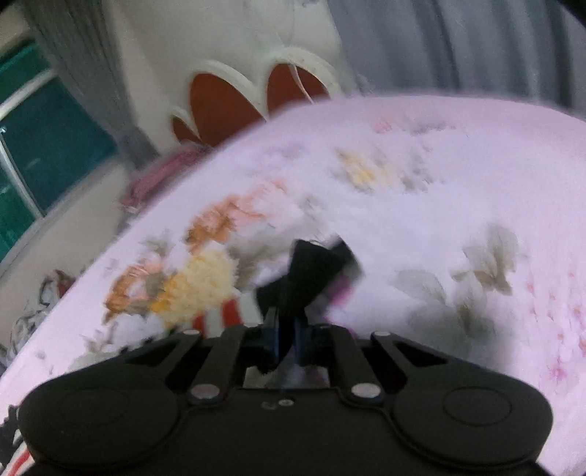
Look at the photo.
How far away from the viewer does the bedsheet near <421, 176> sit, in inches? 9.6 inches, roughly.
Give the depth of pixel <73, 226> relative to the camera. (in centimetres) Maybe 142.2 centimetres.
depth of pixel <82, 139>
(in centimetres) Somewhere near 138.3 centimetres.
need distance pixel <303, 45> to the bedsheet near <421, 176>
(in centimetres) My estimate is 78.5 centimetres.
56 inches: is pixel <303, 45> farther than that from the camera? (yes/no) No
